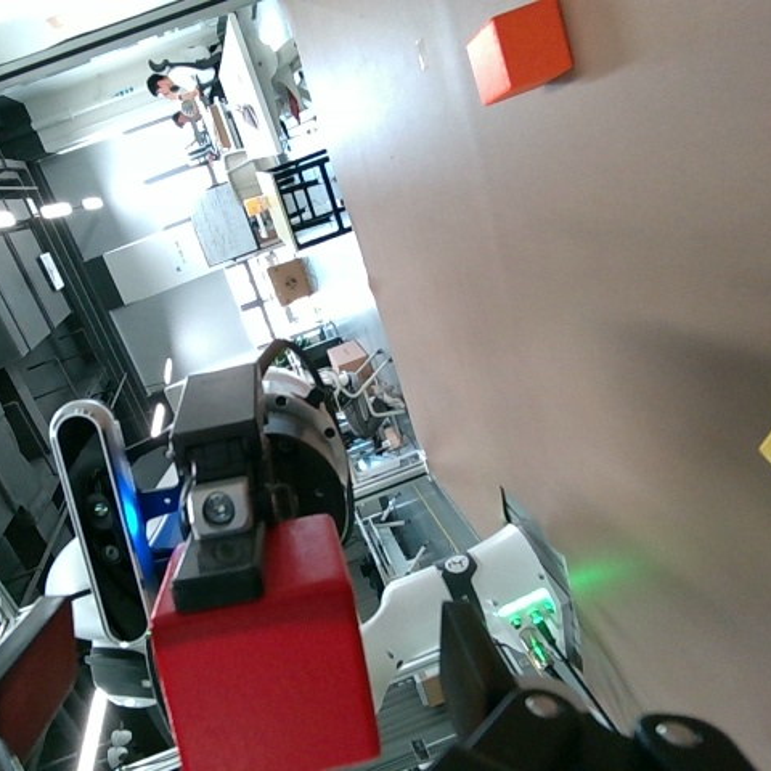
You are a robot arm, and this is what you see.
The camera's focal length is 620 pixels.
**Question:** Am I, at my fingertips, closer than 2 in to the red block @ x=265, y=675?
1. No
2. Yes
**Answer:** 2

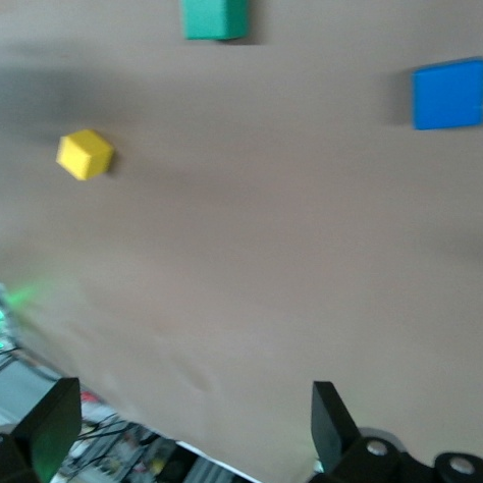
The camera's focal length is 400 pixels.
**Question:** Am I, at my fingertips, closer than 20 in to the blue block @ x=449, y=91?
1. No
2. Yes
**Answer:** 2

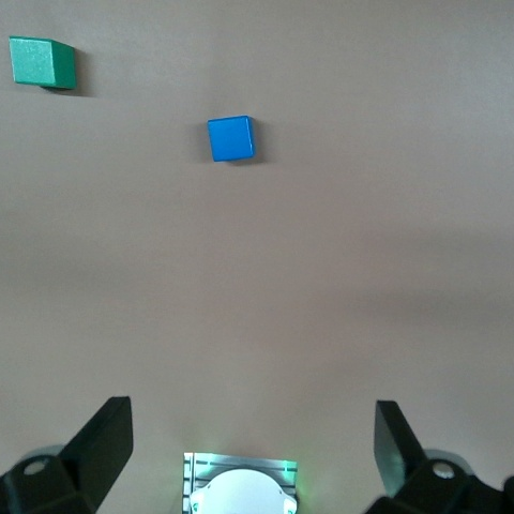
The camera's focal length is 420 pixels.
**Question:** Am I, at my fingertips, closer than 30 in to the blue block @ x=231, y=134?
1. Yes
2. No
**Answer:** 1

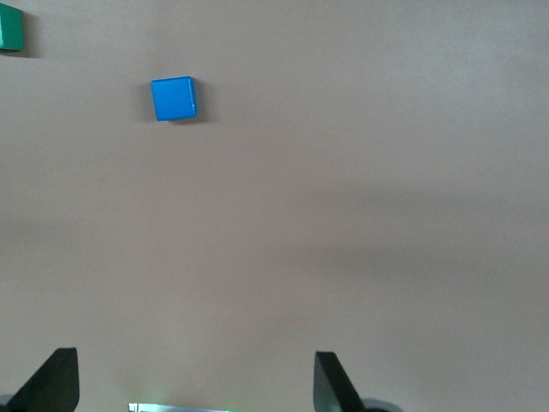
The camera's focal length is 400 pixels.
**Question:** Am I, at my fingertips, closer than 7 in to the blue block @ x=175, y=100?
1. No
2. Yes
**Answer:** 1

